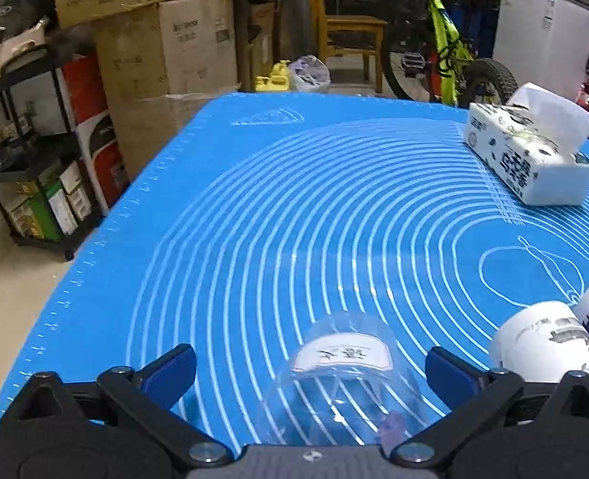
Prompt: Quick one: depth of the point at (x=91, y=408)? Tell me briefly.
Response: It's roughly 8.1 centimeters from the lens.

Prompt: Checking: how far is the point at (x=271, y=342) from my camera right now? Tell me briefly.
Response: The depth is 18.3 centimeters.

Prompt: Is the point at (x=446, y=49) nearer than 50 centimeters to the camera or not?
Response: Nope

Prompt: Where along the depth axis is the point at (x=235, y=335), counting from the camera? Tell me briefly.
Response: It's 18.7 centimeters away.

